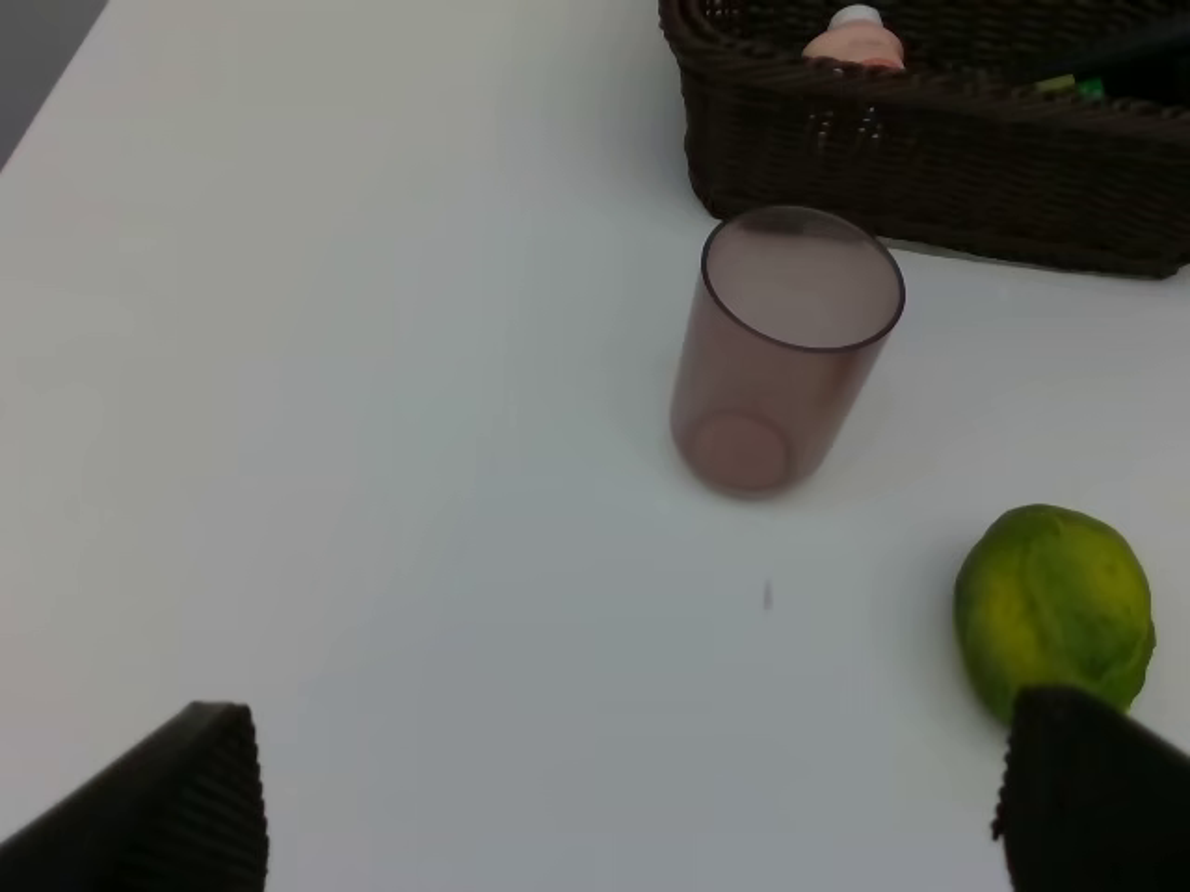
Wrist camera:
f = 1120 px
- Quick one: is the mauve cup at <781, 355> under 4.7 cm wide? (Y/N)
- N
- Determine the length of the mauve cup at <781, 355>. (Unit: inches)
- ~4.3 in
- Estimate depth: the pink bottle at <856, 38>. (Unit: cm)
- ~53.4 cm
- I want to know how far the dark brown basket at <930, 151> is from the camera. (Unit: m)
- ~0.474 m
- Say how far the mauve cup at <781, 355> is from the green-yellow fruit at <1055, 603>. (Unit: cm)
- ~11.7 cm
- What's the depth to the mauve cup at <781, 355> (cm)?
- ~35.6 cm
